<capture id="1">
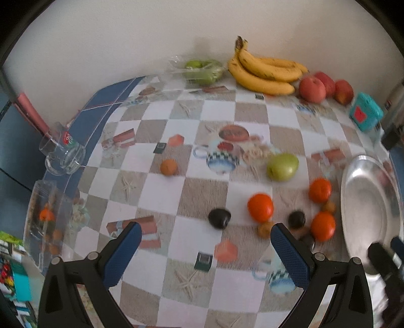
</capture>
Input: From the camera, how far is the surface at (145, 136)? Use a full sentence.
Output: The range from the camera to the surface at (145, 136) is 29.0 centimetres.
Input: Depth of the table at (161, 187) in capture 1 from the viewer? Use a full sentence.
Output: The table at (161, 187) in capture 1 has a depth from the camera of 23.8 centimetres.
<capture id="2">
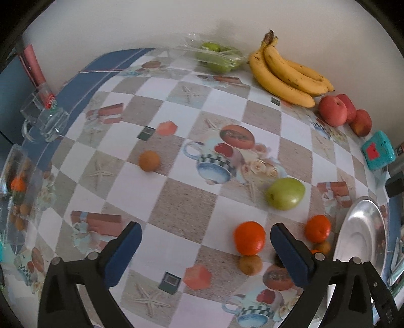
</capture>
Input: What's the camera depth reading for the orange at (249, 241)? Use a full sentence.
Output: Seen from the camera, the orange at (249, 241) lies at a depth of 13.7 centimetres.
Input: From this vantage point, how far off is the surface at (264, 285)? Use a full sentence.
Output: Looking through the camera, the surface at (264, 285) is about 14.4 centimetres away.
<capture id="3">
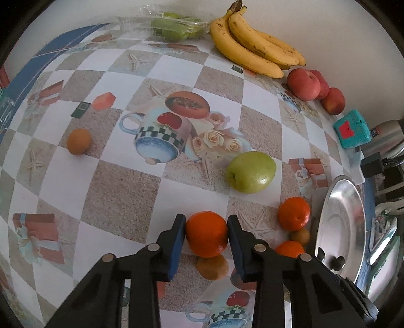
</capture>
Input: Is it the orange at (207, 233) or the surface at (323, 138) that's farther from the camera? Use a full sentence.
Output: Seen from the camera, of the orange at (207, 233) and the surface at (323, 138) the further one is the surface at (323, 138).
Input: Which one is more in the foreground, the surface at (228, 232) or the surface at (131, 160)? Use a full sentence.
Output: Of the surface at (228, 232) and the surface at (131, 160), the camera is closer to the surface at (228, 232).
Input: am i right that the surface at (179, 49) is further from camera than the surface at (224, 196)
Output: Yes.
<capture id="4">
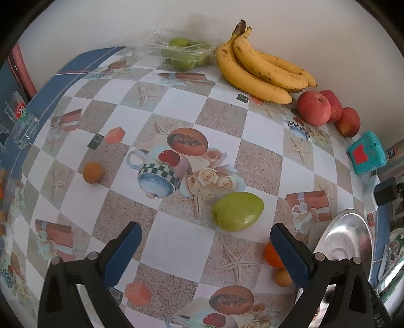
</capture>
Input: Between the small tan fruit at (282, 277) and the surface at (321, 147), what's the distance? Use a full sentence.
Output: The segment joining the small tan fruit at (282, 277) and the surface at (321, 147) has a length of 23.7 centimetres.
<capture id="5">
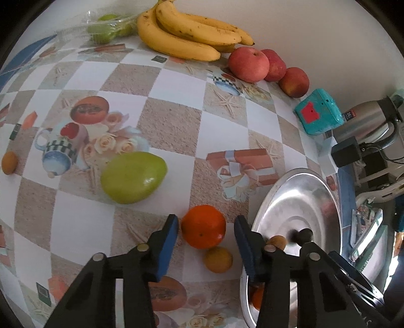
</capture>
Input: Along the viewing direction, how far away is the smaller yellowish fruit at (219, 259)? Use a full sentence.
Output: From where the picture was taken, the smaller yellowish fruit at (219, 259) is about 11.6 centimetres away.
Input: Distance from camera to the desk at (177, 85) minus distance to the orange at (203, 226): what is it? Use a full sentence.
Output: Subtracting the depth of the orange at (203, 226) from that of the desk at (177, 85) gives 6.1 centimetres.
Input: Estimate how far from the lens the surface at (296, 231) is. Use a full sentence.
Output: In camera coordinates, the surface at (296, 231) has a depth of 18.4 centimetres.
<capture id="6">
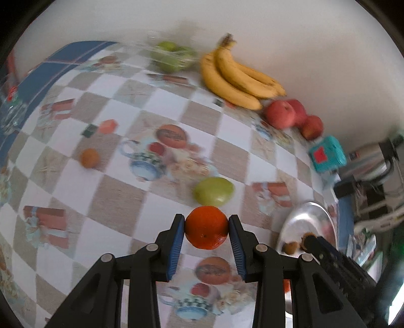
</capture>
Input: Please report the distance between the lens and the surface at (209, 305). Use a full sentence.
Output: The image puts the surface at (209, 305) at a depth of 15.6 centimetres.
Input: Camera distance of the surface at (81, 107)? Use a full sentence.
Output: The surface at (81, 107) lies at roughly 18.5 centimetres from the camera.
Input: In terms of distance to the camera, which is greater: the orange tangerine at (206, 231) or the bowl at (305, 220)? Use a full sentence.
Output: Of the two, the orange tangerine at (206, 231) and the bowl at (305, 220), the farther is the bowl.
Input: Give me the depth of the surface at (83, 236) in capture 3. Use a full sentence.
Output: From where the picture was taken, the surface at (83, 236) in capture 3 is about 10.1 centimetres away.
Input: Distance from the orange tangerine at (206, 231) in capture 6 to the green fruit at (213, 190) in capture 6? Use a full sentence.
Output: The orange tangerine at (206, 231) in capture 6 lies at a distance from the green fruit at (213, 190) in capture 6 of about 8.0 centimetres.
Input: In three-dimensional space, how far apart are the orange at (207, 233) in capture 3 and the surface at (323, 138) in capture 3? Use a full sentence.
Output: From the orange at (207, 233) in capture 3 to the surface at (323, 138) in capture 3 it is 29.6 centimetres.
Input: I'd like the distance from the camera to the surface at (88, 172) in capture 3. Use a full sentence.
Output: The scene depth at the surface at (88, 172) in capture 3 is 11.8 centimetres.
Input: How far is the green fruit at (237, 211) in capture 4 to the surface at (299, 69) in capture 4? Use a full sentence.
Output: The green fruit at (237, 211) in capture 4 and the surface at (299, 69) in capture 4 are 30.9 centimetres apart.
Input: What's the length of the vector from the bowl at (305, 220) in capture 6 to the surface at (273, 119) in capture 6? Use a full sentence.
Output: Taking depth into account, the bowl at (305, 220) in capture 6 and the surface at (273, 119) in capture 6 are 23.1 centimetres apart.
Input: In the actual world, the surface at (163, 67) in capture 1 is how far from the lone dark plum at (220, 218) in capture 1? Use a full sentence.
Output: From the surface at (163, 67) in capture 1 to the lone dark plum at (220, 218) in capture 1 it is 50.1 centimetres.
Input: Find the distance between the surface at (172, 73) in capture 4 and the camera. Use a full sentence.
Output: From where the picture was taken, the surface at (172, 73) in capture 4 is about 24.8 centimetres away.
